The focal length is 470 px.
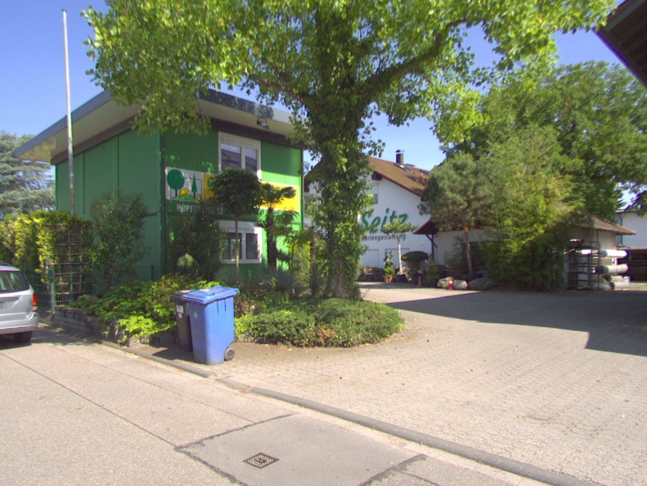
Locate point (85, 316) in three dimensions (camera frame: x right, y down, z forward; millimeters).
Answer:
(-5289, 1581, 9855)

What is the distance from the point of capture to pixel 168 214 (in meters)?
13.3

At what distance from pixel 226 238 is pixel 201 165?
2.79m

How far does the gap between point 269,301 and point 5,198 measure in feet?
196

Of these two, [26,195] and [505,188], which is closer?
[505,188]

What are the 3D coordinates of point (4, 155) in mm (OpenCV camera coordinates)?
(-40114, -10776, 55207)

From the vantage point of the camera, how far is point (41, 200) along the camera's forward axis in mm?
54104

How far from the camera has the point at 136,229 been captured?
11.5 m

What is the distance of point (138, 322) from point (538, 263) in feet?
51.3

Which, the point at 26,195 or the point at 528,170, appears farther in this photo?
the point at 26,195

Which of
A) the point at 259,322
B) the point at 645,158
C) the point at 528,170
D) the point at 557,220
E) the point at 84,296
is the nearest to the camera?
the point at 259,322

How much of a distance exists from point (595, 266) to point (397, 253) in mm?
12433

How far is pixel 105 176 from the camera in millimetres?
15683

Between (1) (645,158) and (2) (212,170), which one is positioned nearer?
(2) (212,170)

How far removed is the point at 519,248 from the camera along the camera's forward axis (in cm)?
1911

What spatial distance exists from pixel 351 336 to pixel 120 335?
4245mm

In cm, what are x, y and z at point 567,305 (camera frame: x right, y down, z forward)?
(773, 195, 1570)

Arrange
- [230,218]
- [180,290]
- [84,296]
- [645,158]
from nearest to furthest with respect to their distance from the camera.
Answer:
[180,290] → [84,296] → [230,218] → [645,158]

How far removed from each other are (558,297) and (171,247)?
1445 cm

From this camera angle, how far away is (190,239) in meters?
12.6

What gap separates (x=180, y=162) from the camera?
1373cm

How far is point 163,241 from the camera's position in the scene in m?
13.1

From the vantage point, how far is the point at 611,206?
3084 centimetres
